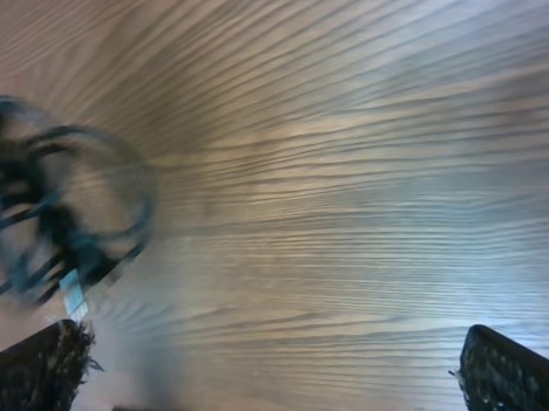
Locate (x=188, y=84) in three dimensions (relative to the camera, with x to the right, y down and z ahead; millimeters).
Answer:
(-70, -98, 308)

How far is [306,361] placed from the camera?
36.1 cm

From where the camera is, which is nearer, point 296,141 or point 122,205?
point 296,141

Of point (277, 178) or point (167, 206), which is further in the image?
point (167, 206)

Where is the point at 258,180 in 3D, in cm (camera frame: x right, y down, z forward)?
(-1.3, -2.0, 31.0)

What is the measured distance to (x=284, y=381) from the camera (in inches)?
15.27

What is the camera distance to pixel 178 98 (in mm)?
317

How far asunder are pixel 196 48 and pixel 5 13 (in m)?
0.240

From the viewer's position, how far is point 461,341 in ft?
0.910

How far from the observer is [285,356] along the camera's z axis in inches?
14.70

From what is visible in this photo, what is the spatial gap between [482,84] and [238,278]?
0.833 feet

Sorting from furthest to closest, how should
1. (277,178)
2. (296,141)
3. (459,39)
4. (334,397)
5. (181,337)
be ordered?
(181,337), (334,397), (277,178), (296,141), (459,39)

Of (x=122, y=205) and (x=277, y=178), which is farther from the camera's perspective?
(x=122, y=205)

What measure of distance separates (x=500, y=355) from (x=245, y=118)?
24.5 centimetres

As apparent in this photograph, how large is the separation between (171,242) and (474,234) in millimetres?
276

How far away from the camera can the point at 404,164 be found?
0.818 ft

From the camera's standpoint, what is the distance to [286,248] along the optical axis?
322 mm

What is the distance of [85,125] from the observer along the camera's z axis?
1.268 feet

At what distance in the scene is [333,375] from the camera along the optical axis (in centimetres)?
35.2

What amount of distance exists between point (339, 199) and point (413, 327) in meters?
0.116

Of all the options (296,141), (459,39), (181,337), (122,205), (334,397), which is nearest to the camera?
(459,39)

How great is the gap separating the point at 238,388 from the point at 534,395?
407 millimetres

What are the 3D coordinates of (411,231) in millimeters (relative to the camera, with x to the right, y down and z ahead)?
(95, 18, 264)
